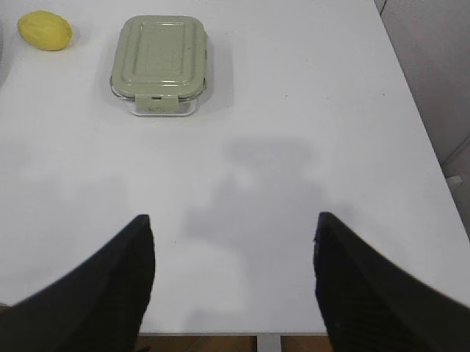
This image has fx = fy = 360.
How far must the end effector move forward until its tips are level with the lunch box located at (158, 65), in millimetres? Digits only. 327
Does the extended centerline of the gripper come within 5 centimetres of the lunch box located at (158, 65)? no
